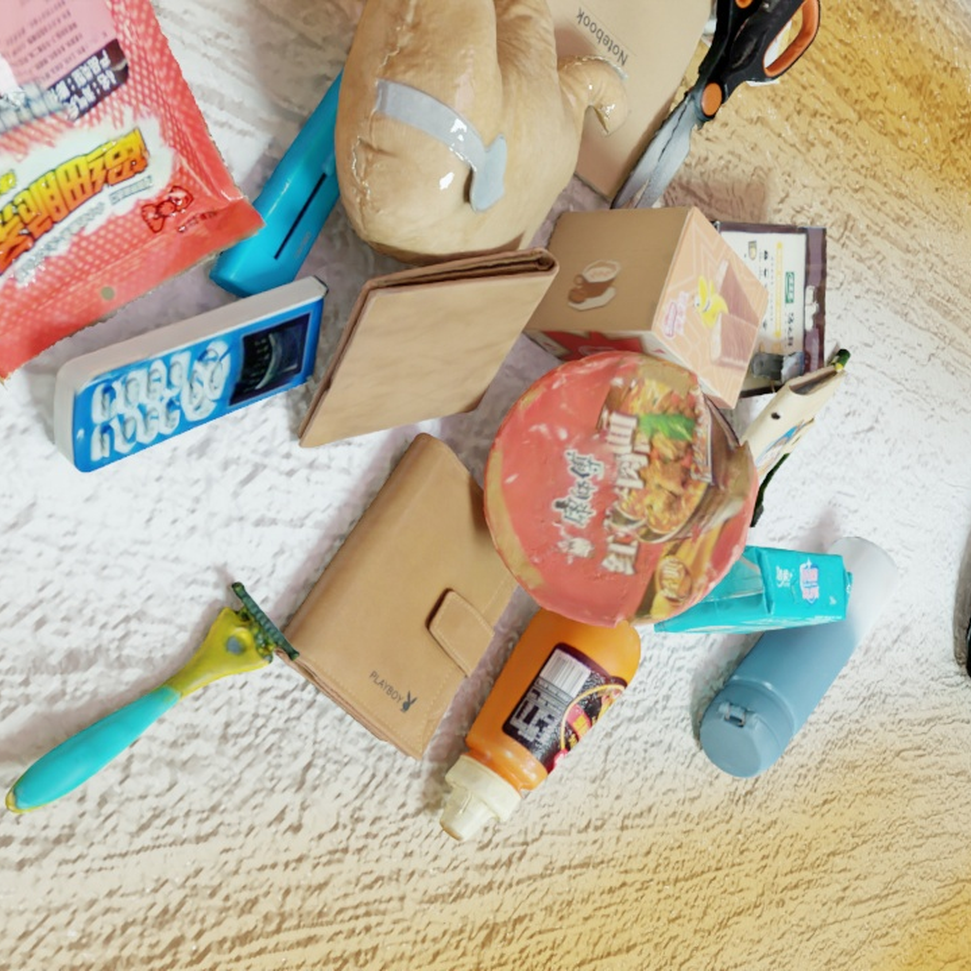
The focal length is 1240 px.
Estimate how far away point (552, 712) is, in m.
0.648
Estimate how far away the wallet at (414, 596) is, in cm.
62.1
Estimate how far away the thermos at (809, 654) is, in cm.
91.7
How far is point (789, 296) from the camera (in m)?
0.793
